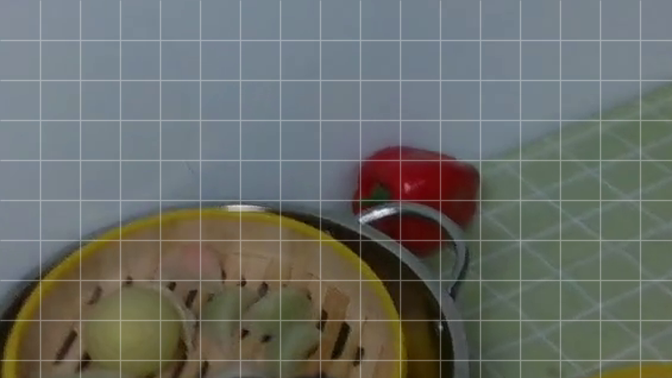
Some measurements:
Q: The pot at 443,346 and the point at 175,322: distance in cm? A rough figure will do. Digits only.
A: 15
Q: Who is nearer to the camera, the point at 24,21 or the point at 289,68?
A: point at 24,21
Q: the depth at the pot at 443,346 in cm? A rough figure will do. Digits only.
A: 60
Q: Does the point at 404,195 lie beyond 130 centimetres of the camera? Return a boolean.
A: False
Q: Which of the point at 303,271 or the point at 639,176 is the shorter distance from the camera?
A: point at 303,271
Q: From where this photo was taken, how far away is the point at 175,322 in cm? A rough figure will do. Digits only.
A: 59
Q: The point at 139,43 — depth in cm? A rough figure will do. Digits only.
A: 60
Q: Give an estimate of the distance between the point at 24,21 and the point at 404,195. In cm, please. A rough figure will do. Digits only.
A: 28
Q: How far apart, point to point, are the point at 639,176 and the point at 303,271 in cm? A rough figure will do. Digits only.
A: 33
